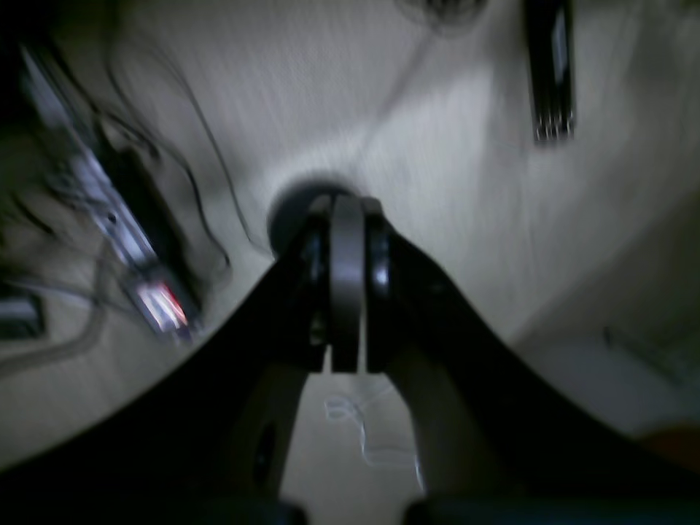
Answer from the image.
A string stretched from the surface at <364, 57> to the surface at <472, 173> would measure 12.5 cm.
From where the picture was taken, the surface at <564, 213> is about 36.5 cm away.
Depth-wise, of the surface at <364, 57> and the surface at <625, 160>, the nearer is the surface at <364, 57>.
